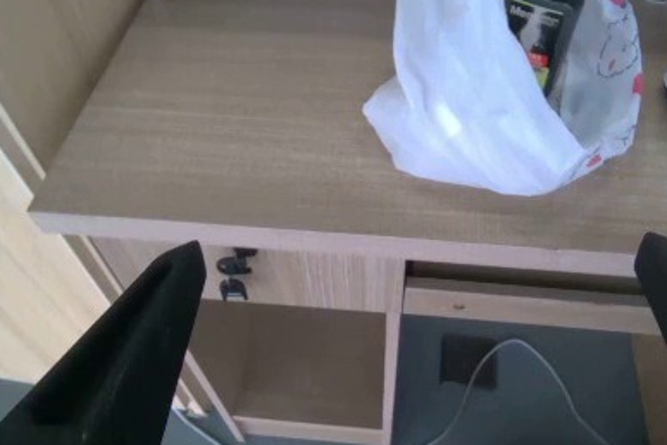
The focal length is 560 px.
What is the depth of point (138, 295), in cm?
10.8
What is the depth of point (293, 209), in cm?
45.4
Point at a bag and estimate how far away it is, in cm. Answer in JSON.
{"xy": [471, 126], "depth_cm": 42.2}
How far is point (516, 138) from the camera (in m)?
0.411
